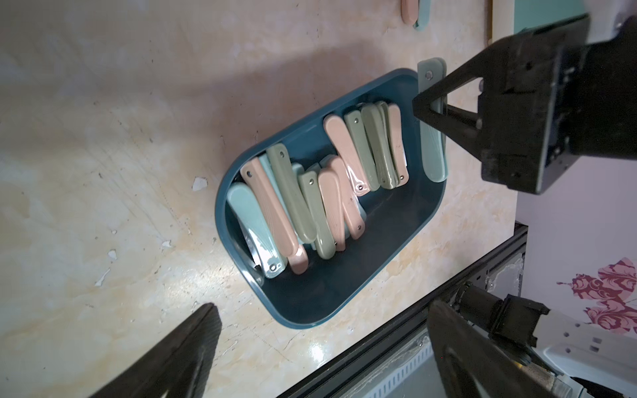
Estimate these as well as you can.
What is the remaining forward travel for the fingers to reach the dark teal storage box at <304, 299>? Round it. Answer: About 9 cm.
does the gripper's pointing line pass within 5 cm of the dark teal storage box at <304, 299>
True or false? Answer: false
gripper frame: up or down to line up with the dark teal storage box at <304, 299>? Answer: Down.
